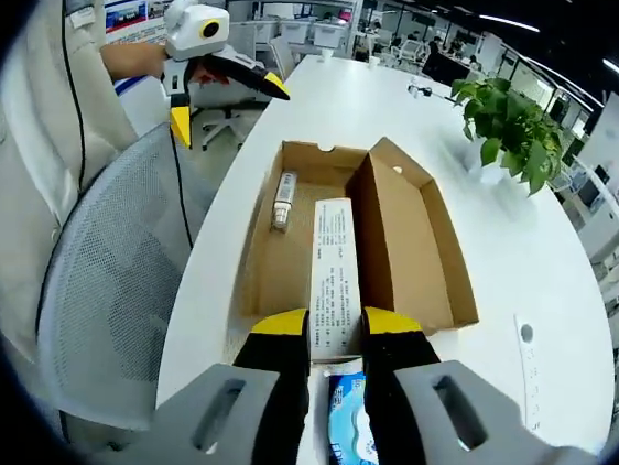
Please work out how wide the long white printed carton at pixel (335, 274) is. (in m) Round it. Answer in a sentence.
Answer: In reality, the long white printed carton at pixel (335, 274) is 0.03 meters wide.
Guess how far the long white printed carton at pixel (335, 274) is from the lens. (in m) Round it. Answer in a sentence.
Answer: The distance from the camera to the long white printed carton at pixel (335, 274) is 0.13 meters.
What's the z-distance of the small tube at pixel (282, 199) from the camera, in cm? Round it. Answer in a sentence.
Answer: From the lens, the small tube at pixel (282, 199) is about 36 centimeters away.
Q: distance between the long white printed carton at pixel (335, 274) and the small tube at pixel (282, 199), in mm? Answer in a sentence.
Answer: From the long white printed carton at pixel (335, 274) to the small tube at pixel (282, 199) it is 254 millimeters.
